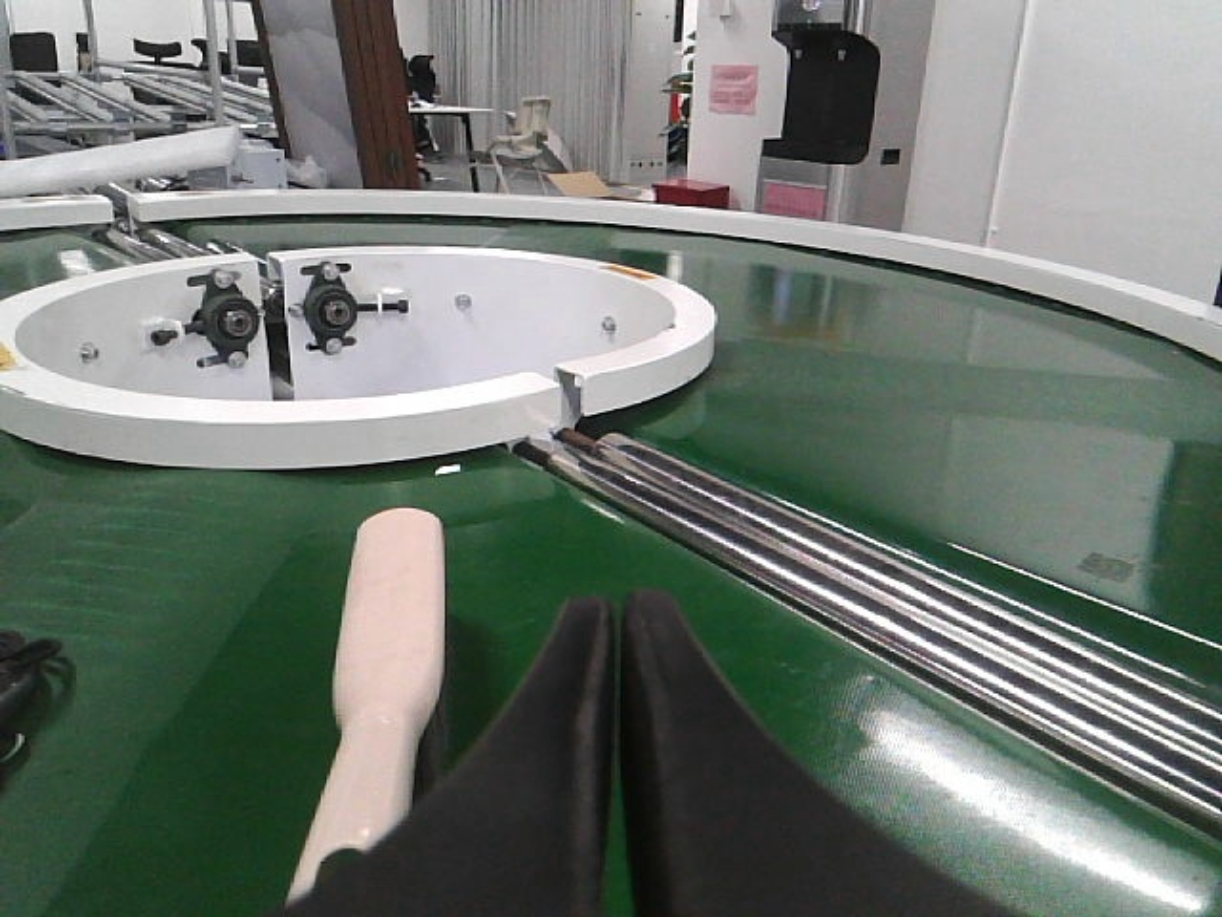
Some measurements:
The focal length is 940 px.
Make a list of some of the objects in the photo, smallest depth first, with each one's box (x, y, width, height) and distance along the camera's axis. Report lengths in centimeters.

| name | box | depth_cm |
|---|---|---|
| white plastic handle | [288, 508, 157, 392] | 31.3 |
| metal rod | [544, 437, 678, 396] | 38.5 |
| white curved plastic frame | [132, 191, 1090, 170] | 95.9 |
| white curved plastic frame | [0, 248, 716, 220] | 112.8 |
| white cardboard tube | [0, 126, 241, 71] | 182.8 |

